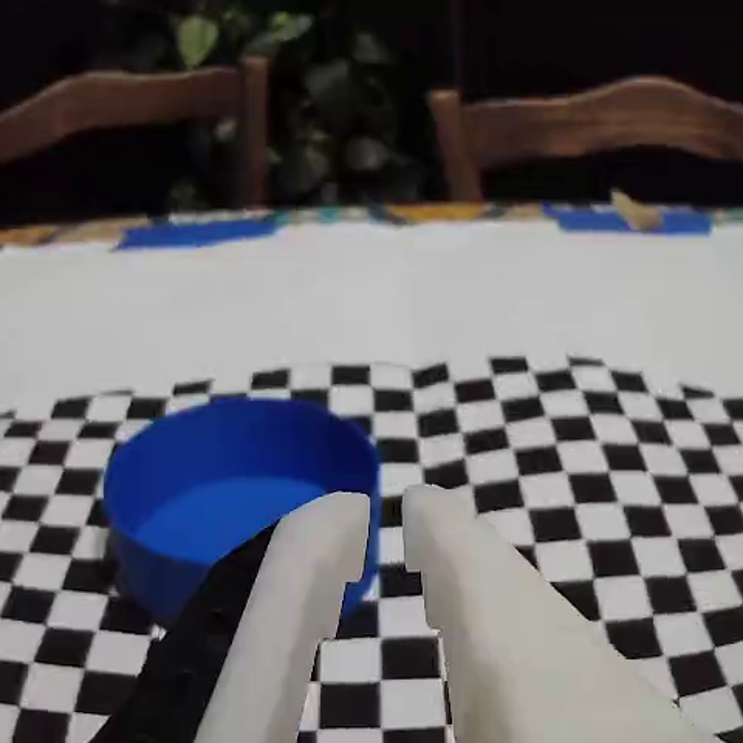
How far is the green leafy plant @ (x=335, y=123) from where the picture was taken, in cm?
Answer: Approximately 100.5 cm
